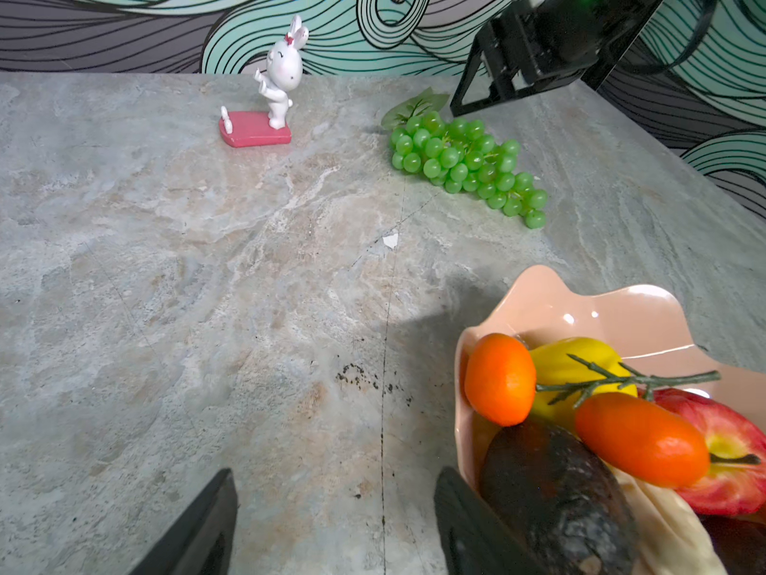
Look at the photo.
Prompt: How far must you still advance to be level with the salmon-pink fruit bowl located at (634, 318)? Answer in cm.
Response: 14.3 centimeters.

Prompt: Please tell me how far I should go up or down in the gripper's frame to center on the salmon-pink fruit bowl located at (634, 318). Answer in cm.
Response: Down by 3.4 centimeters.

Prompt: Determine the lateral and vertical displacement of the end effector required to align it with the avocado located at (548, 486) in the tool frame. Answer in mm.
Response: Right by 87 millimeters, down by 34 millimeters.

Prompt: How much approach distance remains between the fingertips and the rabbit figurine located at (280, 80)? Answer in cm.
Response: 32.0 centimeters.

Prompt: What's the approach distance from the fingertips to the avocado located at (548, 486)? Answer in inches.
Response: 0.8 inches.

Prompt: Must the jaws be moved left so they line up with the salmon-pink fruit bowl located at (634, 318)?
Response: No.

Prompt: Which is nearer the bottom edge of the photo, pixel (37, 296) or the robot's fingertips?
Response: The robot's fingertips.

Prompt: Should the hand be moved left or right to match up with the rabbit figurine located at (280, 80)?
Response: Left.

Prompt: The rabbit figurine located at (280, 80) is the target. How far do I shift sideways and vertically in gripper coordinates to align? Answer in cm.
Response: Left by 5.1 centimeters, up by 12.3 centimeters.

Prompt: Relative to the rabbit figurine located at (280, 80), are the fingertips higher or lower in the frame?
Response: Lower.

